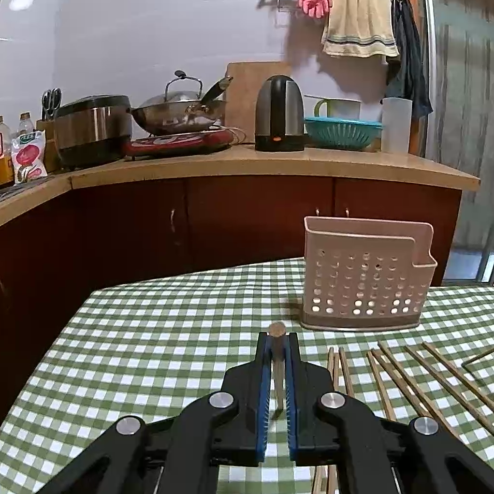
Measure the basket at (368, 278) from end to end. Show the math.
Actual size ≈ 16.0 cm
Edges: (367, 332), (371, 219)
Apparent size = √((371 − 367)² + (332 − 219)²) = 113 px
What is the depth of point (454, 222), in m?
0.724
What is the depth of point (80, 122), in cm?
68.9
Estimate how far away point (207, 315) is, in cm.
43.8
